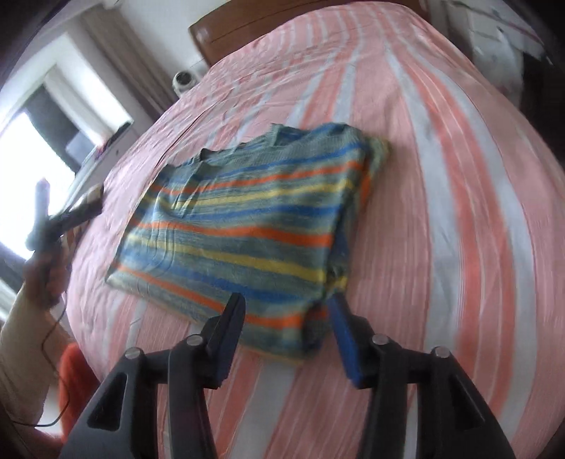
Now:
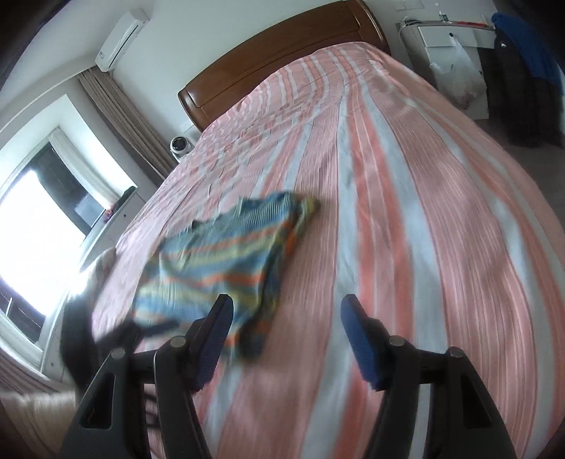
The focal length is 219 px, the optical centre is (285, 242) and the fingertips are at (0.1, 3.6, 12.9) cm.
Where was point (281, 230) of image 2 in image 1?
[349, 171]
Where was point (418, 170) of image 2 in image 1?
[503, 148]
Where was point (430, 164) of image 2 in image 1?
[511, 146]
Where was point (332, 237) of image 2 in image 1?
[418, 195]
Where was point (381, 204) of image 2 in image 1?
[473, 170]
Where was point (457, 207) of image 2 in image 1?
[542, 202]
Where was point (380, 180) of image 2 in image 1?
[467, 142]
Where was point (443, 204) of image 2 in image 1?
[533, 195]
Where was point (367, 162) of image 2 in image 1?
[446, 118]
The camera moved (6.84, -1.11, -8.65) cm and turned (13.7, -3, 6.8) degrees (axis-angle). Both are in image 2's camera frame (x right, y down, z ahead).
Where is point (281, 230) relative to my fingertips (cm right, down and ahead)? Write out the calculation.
Same point in image 1: (349, 171)
Lens distortion: small
Corrected for the turn = (349, 171) rotated by (-13.7, 3, -6.8) degrees = (353, 218)
Parallax in x = 353 − 281 = 72 px
Pixels from centre = 353 − 285 = 68 px
Depth = (focal length × move right − pixels from centre × move ahead) ÷ parallax = (219 × 6.84 − 68 × (-8.65)) ÷ 72 = (1497.96 − (-588.2)) ÷ 72 = 2086.16 ÷ 72 = 29.0 cm
Right of the camera = (x − centre x) × depth ÷ focal length = (281 − 285) × 29.0 ÷ 219 = -0.5 cm
Down from the camera = (y − centre y) × depth ÷ focal length = (230 − 242) × 29.0 ÷ 219 = -1.6 cm
Offset = (right, down, depth) − fingertips = (-0.5, -1.6, 29.0) − (0.1, 3.6, 12.9) = (-0.6, -5.2, 16.1) cm
Would the fingertips close on that exact spot? no
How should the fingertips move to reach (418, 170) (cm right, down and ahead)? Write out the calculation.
Same point in image 1: (503, 148)
Lens distortion: too large to triangulate
Estimated depth ≈ 22.9 cm
Right of the camera ≈ 16.9 cm
Down from the camera ≈ -9.1 cm
Offset = (right, down, depth) − fingertips = (16.9, -9.1, 22.9) − (0.1, 3.6, 12.9) = (16.8, -12.7, 10.0) cm
Would the fingertips close on that exact spot? no
